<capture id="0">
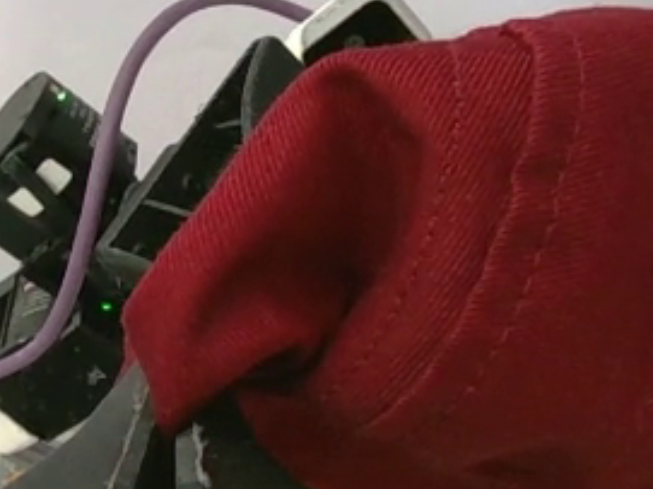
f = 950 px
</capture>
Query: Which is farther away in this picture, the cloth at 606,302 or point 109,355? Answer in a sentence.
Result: When the cloth at 606,302 and point 109,355 are compared by camera distance, the farther is point 109,355.
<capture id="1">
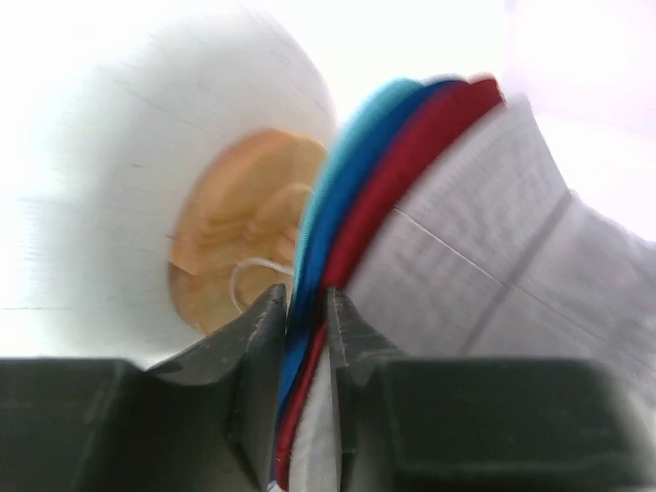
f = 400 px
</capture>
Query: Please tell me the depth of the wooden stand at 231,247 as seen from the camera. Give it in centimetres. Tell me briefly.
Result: The wooden stand at 231,247 sits 24.3 cm from the camera.
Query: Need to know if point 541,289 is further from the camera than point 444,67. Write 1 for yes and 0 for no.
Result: 0
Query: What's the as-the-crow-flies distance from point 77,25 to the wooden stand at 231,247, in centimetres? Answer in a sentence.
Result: The estimated distance from the wooden stand at 231,247 to point 77,25 is 13.1 cm.
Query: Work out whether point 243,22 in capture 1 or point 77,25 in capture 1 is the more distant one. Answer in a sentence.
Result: Between point 243,22 in capture 1 and point 77,25 in capture 1, the object deeper in the scene is point 243,22 in capture 1.
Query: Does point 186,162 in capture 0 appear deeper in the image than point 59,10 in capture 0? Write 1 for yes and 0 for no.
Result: 0
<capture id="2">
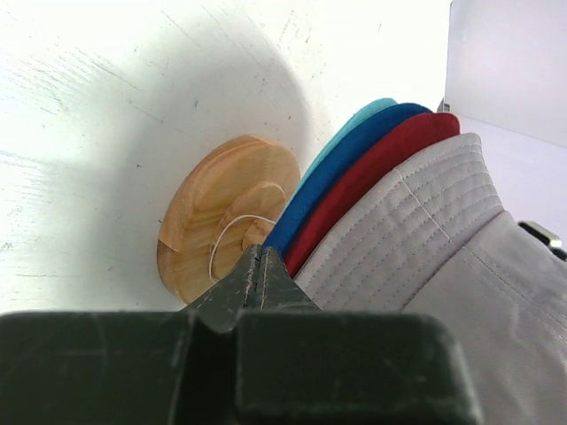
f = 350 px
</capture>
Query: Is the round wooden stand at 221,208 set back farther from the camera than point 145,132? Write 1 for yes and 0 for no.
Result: 1
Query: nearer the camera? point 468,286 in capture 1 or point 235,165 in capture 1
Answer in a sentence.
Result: Comparing point 468,286 in capture 1 with point 235,165 in capture 1, the nearer to the camera is point 468,286 in capture 1.
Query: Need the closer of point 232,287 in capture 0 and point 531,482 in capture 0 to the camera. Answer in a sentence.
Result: Between point 531,482 in capture 0 and point 232,287 in capture 0, the nearer to the camera turns out to be point 232,287 in capture 0.
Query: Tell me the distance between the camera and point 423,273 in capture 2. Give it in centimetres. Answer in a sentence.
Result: The estimated depth of point 423,273 in capture 2 from the camera is 16.9 cm.
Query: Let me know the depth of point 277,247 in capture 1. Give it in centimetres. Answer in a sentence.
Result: From where the picture was taken, point 277,247 in capture 1 is about 27.5 cm away.
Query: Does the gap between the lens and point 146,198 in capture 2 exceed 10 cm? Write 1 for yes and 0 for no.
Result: 1
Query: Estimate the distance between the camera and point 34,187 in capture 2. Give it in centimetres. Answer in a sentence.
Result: The distance from the camera to point 34,187 in capture 2 is 16.2 cm.
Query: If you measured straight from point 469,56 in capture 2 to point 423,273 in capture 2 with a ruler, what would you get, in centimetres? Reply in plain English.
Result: Straight-line distance, point 469,56 in capture 2 to point 423,273 in capture 2: 71.0 cm.
